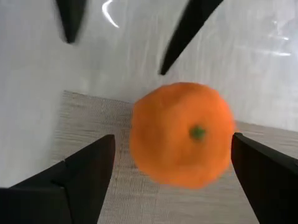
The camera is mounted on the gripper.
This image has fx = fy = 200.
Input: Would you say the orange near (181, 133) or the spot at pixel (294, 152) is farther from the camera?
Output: The spot at pixel (294, 152) sits farther back.
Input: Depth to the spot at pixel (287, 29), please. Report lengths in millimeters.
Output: I'd say 214 millimeters.
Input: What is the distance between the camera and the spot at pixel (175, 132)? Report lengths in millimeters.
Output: It's 119 millimeters away.
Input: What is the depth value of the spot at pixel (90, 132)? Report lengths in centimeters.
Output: That's 16.1 centimeters.
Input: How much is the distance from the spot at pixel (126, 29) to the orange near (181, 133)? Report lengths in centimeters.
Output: roughly 11.3 centimeters
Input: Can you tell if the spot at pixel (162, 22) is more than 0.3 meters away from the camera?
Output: no
